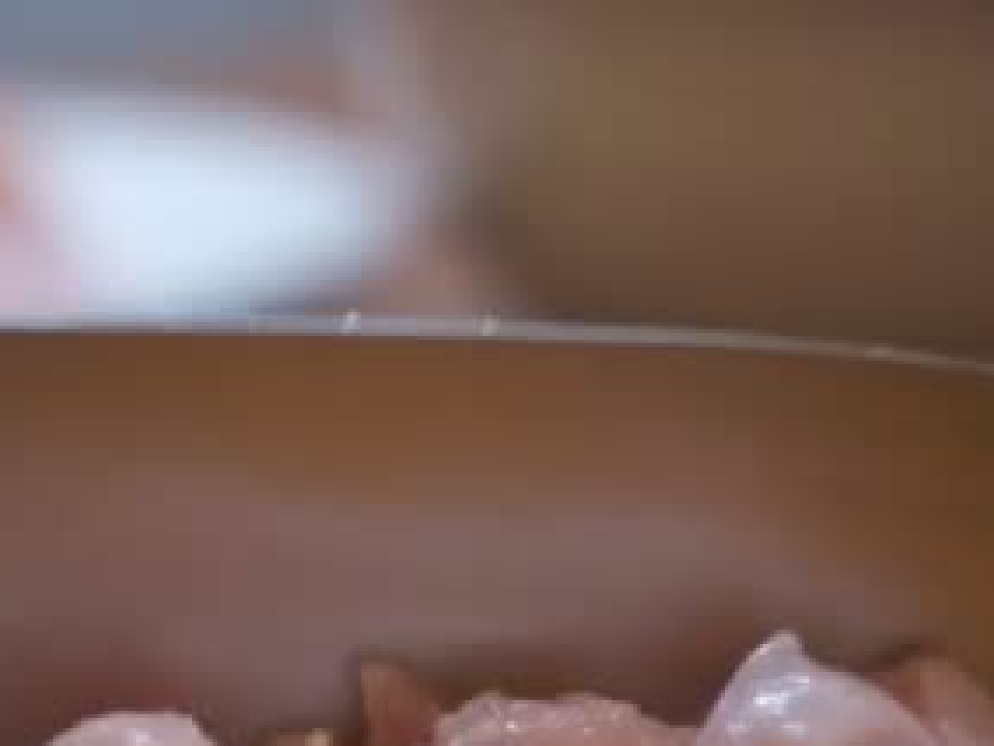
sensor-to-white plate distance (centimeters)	73.2
